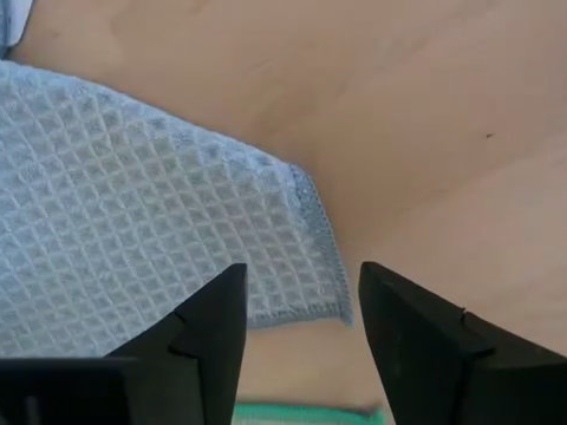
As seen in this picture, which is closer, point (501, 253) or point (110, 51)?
point (110, 51)

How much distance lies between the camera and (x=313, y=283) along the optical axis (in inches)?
5.57

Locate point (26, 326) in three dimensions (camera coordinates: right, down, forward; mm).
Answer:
(-101, 45, 144)

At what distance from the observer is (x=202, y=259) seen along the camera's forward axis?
138 mm

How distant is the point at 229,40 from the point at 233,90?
1.5 cm

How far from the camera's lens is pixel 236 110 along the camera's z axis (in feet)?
0.42

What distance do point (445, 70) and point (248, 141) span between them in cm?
6.9

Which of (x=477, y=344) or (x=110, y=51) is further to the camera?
(x=110, y=51)

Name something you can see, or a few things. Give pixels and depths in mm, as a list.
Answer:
- light grey waffle-weave towel (84, 202): 130 mm

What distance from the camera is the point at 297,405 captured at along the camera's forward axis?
16.2cm

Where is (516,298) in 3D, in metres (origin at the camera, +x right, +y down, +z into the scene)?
(0.089, 0.033, 0.149)

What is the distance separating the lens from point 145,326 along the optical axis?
0.14 meters

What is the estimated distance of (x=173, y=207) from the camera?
0.13m

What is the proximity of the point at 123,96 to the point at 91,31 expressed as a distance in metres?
0.02

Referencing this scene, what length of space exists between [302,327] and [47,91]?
123 mm

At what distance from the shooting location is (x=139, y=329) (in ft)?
0.47

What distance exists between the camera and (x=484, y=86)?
0.420 feet

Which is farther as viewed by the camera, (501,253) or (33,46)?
(501,253)
